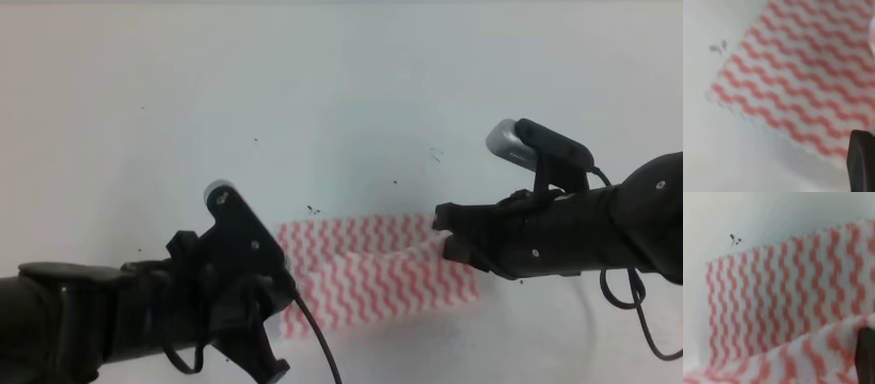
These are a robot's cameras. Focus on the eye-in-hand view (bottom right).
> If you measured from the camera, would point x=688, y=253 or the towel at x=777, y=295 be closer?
The towel at x=777, y=295
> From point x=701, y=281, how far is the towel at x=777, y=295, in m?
Approx. 0.094 m
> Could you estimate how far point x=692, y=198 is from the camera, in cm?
Approx. 27.1 cm
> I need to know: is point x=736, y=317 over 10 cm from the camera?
Yes
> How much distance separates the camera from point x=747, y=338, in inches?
Approx. 8.3 in
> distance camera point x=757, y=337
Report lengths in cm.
Approx. 20.4 cm
